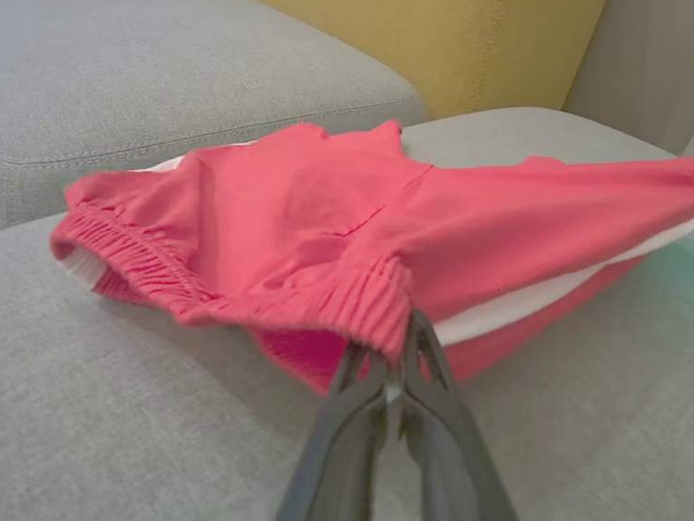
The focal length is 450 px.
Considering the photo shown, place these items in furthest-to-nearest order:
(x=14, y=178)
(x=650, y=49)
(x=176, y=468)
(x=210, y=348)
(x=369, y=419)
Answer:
(x=650, y=49) → (x=14, y=178) → (x=210, y=348) → (x=176, y=468) → (x=369, y=419)

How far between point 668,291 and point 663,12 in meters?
0.670

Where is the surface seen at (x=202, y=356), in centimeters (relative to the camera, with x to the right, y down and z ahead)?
(-6.0, 4.0, 19.0)

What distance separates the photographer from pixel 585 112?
2.690 feet

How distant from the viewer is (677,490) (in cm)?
15.9

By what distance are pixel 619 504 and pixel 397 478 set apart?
0.087 metres

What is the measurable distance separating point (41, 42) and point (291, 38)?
0.998 feet

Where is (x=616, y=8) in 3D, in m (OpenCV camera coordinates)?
(0.453, -0.426, 0.726)

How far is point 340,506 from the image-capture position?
2.35 inches

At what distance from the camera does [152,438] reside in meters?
0.160

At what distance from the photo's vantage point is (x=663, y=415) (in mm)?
184

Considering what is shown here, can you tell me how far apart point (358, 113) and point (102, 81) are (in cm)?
27.7

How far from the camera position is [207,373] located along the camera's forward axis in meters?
0.184

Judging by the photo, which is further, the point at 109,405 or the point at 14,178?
the point at 14,178

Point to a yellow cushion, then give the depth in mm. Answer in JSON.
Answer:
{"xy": [391, 11], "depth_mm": 714}

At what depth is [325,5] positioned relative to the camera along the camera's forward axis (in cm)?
82.5

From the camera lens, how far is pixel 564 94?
80.0 centimetres

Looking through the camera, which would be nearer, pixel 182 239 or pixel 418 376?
pixel 418 376
